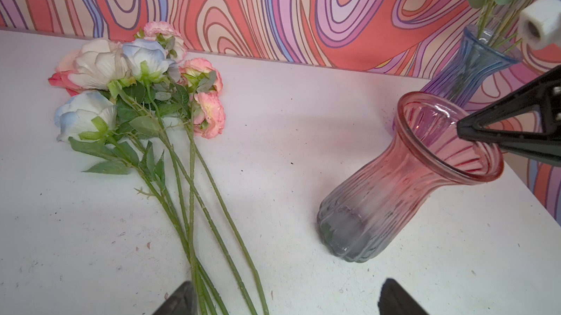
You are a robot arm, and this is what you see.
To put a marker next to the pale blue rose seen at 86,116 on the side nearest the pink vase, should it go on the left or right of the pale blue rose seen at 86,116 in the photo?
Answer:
right
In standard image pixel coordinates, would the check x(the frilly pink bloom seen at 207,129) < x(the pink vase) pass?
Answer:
yes
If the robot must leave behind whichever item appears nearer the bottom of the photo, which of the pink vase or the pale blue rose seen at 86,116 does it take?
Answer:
the pale blue rose
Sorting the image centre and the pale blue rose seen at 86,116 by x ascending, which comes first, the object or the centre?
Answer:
the object
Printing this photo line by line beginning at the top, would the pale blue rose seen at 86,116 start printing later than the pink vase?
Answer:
no
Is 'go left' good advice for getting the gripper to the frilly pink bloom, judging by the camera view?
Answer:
yes
